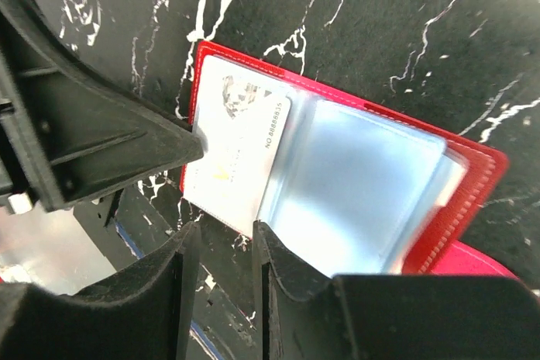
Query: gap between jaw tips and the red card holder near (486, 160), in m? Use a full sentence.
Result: The red card holder near (486, 160) sits 0.108 m from the gripper's fingertips.
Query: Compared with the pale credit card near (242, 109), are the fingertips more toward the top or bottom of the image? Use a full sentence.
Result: The fingertips are closer to the bottom edge than the pale credit card near (242, 109).
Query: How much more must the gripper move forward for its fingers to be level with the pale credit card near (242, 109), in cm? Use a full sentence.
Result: The axial distance from the jaws to the pale credit card near (242, 109) is 6.4 cm.
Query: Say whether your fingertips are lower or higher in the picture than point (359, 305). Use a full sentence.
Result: The fingertips are higher in the picture.
